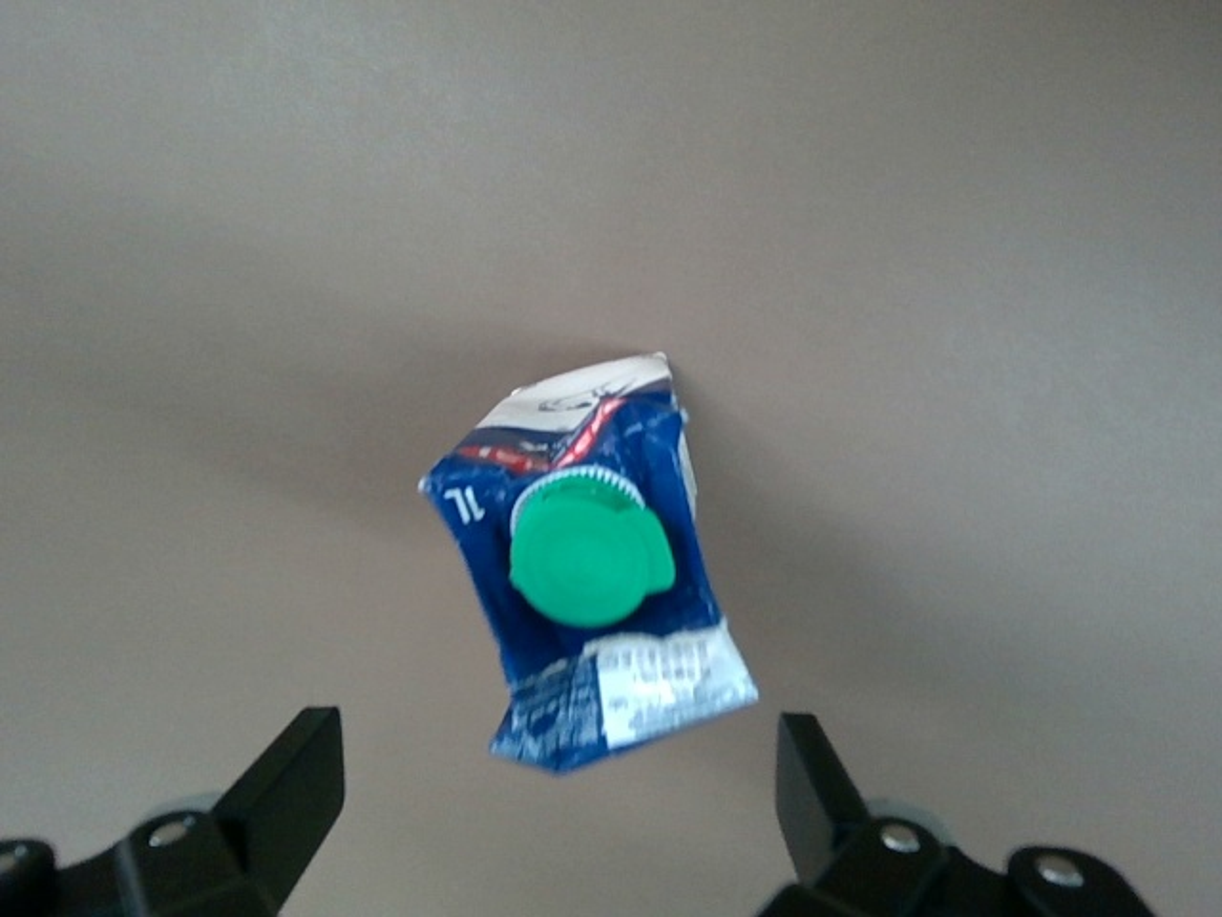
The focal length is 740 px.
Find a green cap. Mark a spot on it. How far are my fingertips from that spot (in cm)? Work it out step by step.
Where the fingertips would meet: pixel (567, 730), depth ≈ 16.4 cm
Green cap: pixel (587, 549), depth ≈ 16.1 cm
Ahead = object depth - fingertip depth = 16.1 - 16.4 = -0.3 cm
Right of the fingertips ≈ 0.5 cm
Down from the fingertips ≈ -4.1 cm
Straight-line distance = sqrt(ahead^2 + right^2 + down^2) = sqrt((-0.3)^2 + 0.5^2 + (-4.1)^2) = 4.1 cm
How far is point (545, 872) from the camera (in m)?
0.396
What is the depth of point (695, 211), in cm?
32.8
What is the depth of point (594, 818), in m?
0.388
